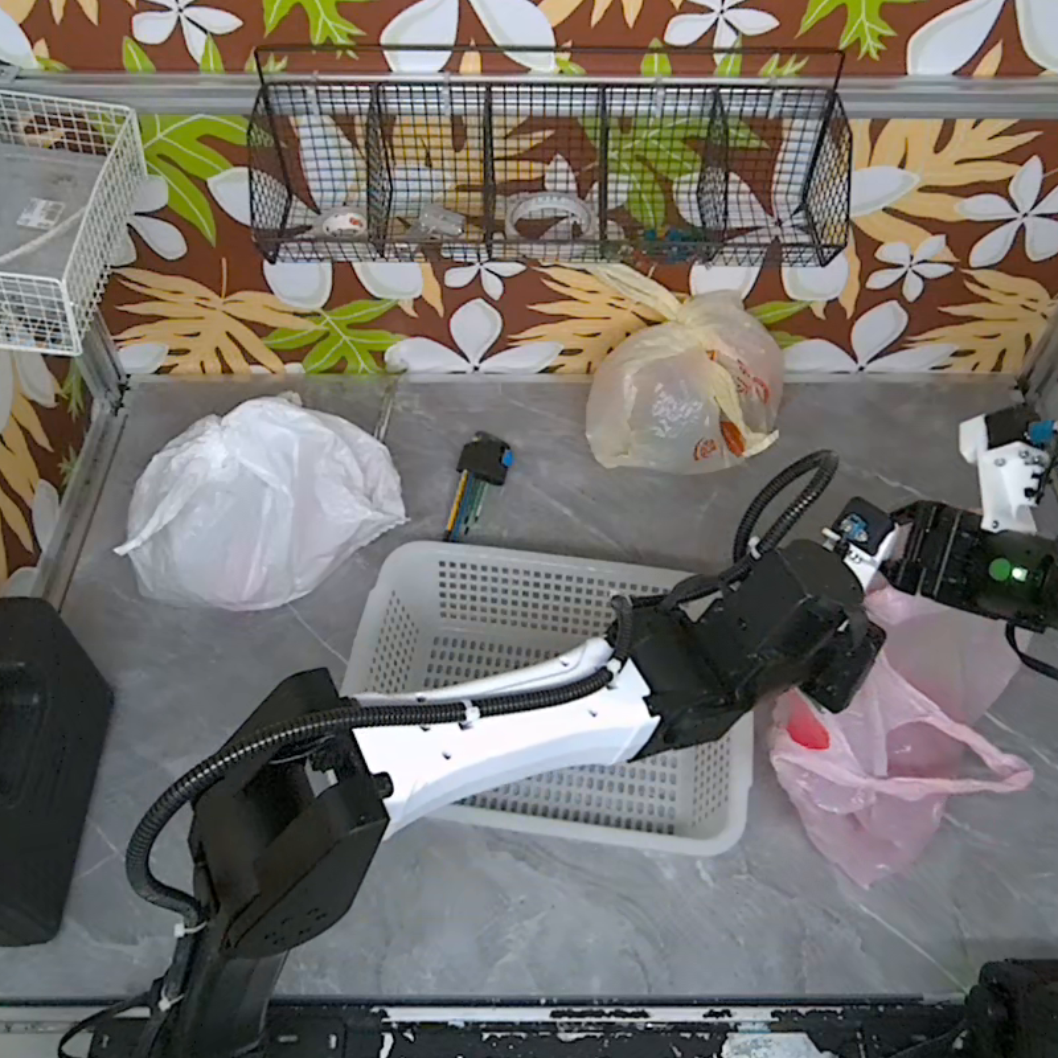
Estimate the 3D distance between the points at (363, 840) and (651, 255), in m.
0.676
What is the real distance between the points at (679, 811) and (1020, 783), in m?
0.286
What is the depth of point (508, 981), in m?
0.802
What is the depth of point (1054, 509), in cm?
111.4
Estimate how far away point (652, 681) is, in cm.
58.8
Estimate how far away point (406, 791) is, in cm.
47.1
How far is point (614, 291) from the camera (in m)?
1.136
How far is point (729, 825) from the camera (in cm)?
77.4
